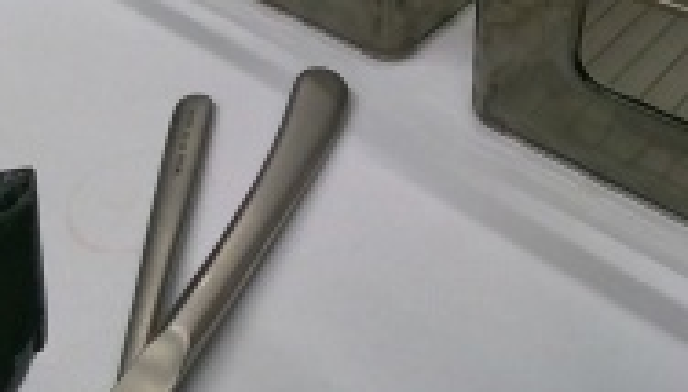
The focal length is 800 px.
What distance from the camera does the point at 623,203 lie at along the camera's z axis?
0.212 metres

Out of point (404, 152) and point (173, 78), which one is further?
point (173, 78)

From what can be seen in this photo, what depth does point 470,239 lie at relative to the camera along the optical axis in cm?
20.8

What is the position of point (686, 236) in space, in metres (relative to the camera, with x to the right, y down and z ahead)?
(0.086, 0.010, 0.204)

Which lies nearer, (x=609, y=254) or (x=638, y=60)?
(x=609, y=254)

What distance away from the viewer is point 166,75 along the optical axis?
0.869 ft

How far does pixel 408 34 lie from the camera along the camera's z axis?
0.257 metres

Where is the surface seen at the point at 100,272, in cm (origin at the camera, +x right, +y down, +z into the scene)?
(-6.4, 2.0, 21.0)

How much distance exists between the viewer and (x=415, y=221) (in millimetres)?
214

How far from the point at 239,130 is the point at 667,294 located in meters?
0.128

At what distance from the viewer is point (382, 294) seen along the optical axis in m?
0.199

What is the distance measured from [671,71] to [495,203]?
0.257 ft

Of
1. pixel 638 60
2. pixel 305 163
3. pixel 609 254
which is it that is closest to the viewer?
pixel 609 254

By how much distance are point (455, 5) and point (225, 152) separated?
0.096 meters

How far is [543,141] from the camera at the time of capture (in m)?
0.225

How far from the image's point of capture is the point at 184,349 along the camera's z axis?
18.9cm

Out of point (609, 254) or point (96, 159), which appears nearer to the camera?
point (609, 254)

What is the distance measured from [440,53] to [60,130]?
0.126 metres

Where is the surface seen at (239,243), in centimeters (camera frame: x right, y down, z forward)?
(-2.7, 1.2, 20.8)

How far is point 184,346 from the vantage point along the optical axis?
189 millimetres

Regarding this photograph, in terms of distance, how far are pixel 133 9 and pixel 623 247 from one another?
0.637ft

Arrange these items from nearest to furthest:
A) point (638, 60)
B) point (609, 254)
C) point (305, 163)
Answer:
point (609, 254) → point (305, 163) → point (638, 60)

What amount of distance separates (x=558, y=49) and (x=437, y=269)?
6.3 centimetres
